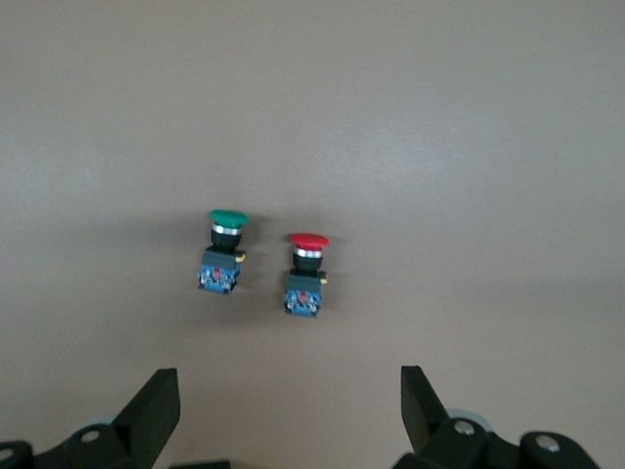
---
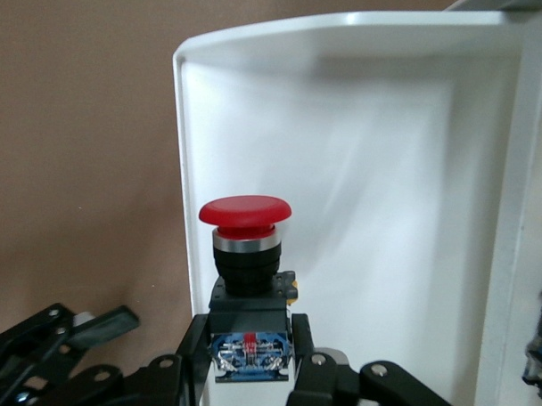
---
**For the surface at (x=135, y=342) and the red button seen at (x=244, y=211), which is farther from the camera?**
the surface at (x=135, y=342)

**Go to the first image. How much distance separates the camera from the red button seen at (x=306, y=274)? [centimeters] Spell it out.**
thirty-seven centimetres

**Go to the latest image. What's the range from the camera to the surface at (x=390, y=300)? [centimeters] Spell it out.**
twenty-two centimetres

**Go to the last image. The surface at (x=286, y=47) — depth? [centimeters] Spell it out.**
fifteen centimetres

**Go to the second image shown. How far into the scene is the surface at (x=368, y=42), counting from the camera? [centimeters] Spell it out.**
fifteen centimetres

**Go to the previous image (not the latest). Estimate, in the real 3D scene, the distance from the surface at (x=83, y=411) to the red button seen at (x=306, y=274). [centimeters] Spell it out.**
thirty centimetres

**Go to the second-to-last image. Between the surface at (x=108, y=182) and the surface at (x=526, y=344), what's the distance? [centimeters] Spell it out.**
forty-seven centimetres

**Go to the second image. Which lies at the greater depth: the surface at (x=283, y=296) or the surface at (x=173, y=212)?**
the surface at (x=173, y=212)

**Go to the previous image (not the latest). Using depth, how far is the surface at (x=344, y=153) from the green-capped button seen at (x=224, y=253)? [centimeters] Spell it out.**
fifteen centimetres

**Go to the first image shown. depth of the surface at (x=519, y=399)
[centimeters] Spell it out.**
forty centimetres

